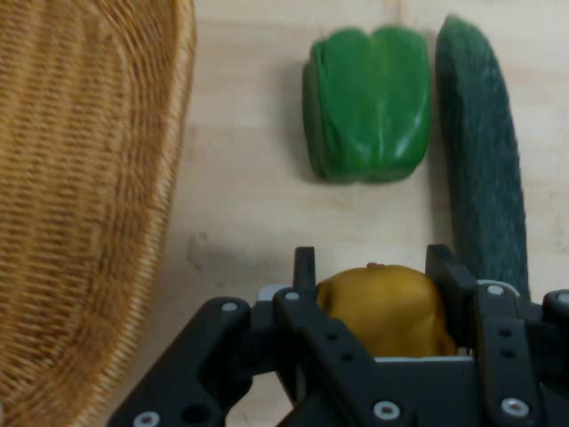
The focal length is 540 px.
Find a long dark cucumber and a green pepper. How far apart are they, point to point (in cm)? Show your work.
Long dark cucumber: pixel (476, 124), depth: about 31.4 cm
Green pepper: pixel (366, 84), depth: about 28.6 cm
Difference in the image plane: about 7.0 cm
Depth difference = 31.4 - 28.6 = 2.8 cm
Distance = sqrt(difference in the image plane^2 + depth difference^2) = sqrt(7.0^2 + 2.8^2) = 7.5 cm
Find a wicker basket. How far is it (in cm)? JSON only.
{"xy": [95, 71], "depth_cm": 33.2}
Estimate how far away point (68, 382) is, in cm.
27.8
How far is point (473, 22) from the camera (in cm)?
36.8
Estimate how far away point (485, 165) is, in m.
0.31
